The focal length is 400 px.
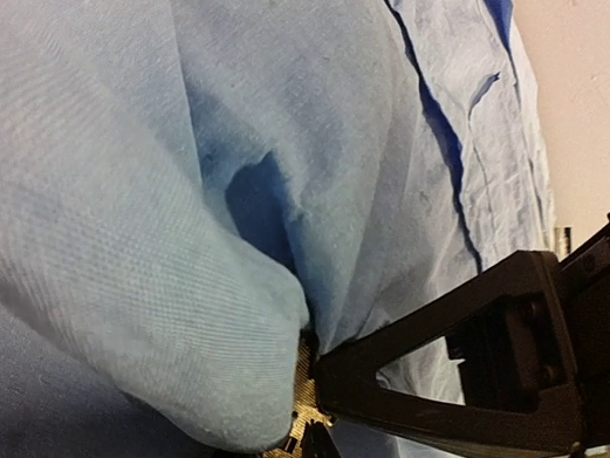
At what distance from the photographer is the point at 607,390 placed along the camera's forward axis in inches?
3.36

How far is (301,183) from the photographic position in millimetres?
97

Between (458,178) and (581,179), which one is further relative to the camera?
(581,179)

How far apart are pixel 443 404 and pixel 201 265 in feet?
0.241

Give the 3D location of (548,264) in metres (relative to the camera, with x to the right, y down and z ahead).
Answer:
(0.079, 0.011, 0.112)

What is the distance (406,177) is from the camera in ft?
0.516

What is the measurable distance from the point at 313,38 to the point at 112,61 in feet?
0.204

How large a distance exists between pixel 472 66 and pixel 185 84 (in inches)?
9.31

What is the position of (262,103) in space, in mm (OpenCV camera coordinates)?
(-10, -30, 92)

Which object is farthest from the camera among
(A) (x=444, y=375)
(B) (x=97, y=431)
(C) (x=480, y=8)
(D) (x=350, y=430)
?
(C) (x=480, y=8)

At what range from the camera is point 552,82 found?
559 millimetres

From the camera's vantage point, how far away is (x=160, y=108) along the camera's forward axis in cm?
7.2

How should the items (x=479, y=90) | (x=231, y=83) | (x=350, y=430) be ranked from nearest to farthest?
(x=231, y=83), (x=350, y=430), (x=479, y=90)

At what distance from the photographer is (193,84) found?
3.16 inches

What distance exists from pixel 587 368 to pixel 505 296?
3.5 cm

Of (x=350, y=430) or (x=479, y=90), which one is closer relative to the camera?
(x=350, y=430)

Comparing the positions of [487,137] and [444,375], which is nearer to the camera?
[444,375]

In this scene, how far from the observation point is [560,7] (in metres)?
0.477

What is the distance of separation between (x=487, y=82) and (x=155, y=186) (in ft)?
0.963

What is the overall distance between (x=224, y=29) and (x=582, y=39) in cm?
66.6

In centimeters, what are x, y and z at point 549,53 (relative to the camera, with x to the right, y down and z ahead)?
(40.8, -28.8, 53.2)

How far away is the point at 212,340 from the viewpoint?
0.221 feet

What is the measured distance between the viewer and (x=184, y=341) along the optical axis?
0.205 ft
